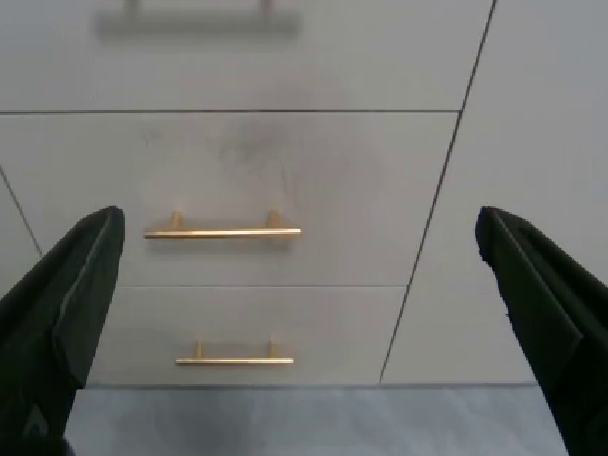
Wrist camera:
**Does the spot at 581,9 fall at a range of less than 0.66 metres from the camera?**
Yes

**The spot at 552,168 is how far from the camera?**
~0.447 metres

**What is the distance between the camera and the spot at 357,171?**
~0.433 metres

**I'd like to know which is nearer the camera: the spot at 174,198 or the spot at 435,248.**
The spot at 174,198

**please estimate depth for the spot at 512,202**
~0.476 metres

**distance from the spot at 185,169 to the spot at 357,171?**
~0.157 metres

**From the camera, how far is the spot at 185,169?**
~0.416 metres

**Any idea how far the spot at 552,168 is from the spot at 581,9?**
~0.147 metres

